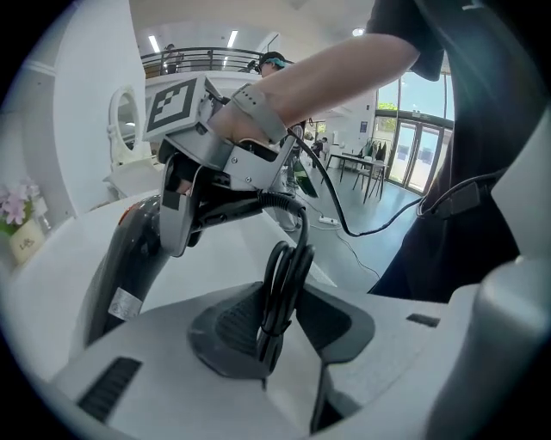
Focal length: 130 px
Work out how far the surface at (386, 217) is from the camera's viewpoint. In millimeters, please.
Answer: 1842
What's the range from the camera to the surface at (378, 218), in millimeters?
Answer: 1818
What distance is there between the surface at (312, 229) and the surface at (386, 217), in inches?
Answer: 57.6
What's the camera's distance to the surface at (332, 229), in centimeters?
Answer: 157.4
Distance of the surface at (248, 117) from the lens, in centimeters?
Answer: 10.8
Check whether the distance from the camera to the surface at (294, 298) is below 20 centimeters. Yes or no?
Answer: Yes.
